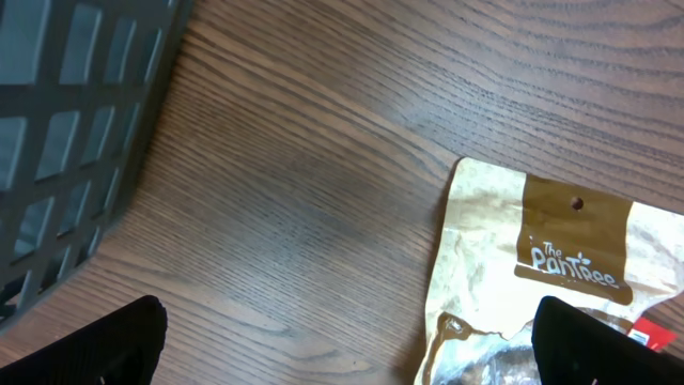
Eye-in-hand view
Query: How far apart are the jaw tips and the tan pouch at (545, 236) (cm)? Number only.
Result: 16.4
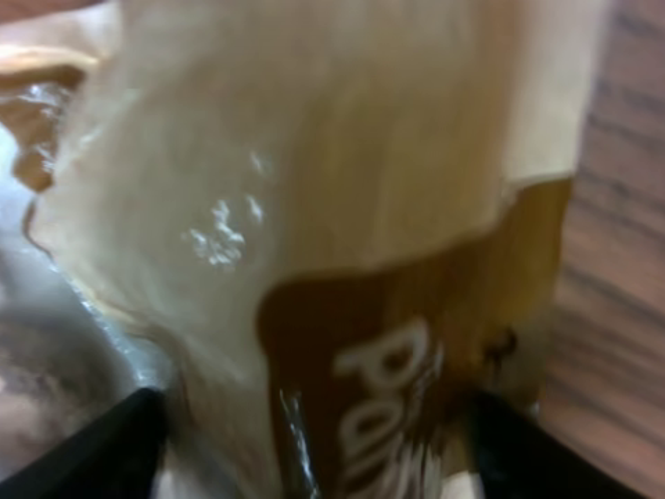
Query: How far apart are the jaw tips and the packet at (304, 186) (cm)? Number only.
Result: 4.9
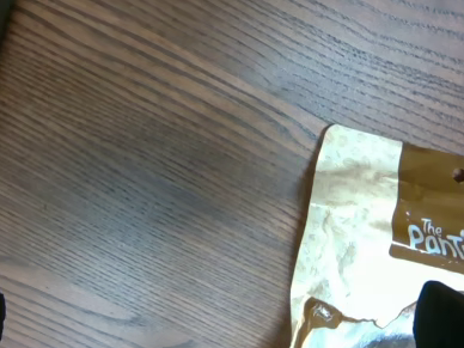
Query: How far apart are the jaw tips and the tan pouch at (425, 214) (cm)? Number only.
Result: 16.3
